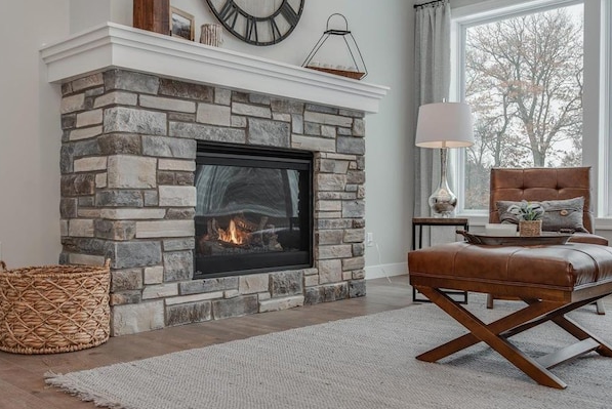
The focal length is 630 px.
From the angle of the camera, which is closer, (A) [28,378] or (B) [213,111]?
(A) [28,378]

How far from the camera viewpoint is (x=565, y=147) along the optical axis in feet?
16.5

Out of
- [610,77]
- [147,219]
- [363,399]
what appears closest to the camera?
[363,399]

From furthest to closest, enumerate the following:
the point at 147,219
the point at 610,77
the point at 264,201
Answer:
the point at 610,77 → the point at 264,201 → the point at 147,219

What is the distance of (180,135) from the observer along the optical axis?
3304 mm

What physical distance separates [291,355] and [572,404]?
109 cm

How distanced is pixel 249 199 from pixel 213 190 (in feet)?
0.92

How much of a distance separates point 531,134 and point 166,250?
11.0ft

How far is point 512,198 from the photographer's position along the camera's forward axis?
4255mm

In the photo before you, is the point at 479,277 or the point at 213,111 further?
the point at 213,111

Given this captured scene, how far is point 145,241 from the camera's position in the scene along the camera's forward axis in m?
3.14

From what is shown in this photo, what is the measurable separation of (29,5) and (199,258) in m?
1.58

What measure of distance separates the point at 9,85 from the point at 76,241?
0.85m

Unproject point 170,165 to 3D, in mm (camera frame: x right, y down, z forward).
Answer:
(-696, -200, 3260)

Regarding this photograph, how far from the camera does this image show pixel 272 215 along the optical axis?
393 centimetres

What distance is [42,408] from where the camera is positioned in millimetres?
1957

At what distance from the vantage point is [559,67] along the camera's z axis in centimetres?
507

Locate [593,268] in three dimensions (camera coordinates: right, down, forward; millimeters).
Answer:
(994, 220, 2185)

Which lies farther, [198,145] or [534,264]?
[198,145]

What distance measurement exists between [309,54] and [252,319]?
197 centimetres

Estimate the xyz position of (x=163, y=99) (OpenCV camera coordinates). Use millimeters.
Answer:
(-727, -533, 3232)

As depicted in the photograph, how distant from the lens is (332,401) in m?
2.01
